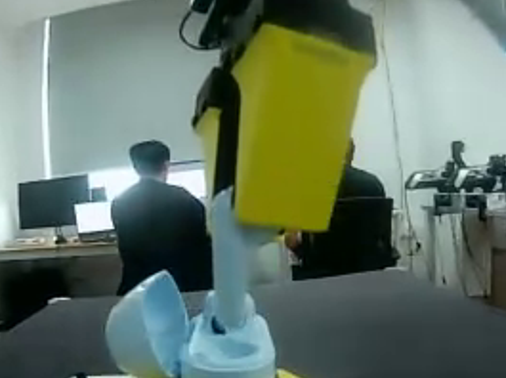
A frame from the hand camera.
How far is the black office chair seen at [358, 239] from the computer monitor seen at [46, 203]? 1959 mm
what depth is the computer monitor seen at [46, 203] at 2502 mm
